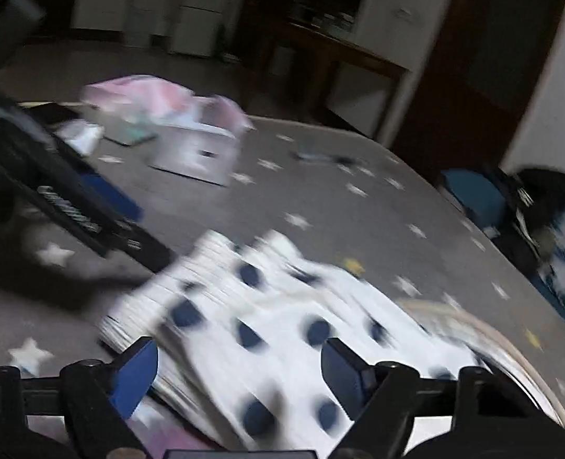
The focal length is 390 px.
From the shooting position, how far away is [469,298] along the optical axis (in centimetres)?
39.9

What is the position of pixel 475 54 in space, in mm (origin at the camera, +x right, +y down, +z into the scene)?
(1387, -1236, 2293)

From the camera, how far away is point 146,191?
0.352 m

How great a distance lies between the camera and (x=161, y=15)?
401.9cm

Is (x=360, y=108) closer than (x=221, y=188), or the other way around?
(x=221, y=188)

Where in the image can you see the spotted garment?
(271, 333)

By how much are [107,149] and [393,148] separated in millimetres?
2664

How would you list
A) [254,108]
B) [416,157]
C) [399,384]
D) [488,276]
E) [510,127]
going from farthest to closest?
[254,108]
[416,157]
[510,127]
[488,276]
[399,384]

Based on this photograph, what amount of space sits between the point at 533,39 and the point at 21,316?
274.5 centimetres

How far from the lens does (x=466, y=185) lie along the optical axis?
4.537 ft

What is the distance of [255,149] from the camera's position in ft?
1.710

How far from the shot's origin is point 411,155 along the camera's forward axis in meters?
2.707

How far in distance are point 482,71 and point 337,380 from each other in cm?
273.4

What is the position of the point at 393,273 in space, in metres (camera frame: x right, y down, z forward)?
(0.114, 0.044, 0.383)

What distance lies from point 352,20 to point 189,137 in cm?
302.5

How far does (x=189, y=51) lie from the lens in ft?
13.702

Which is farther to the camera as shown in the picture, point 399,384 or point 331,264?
point 331,264

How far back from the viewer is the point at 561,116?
1660 mm
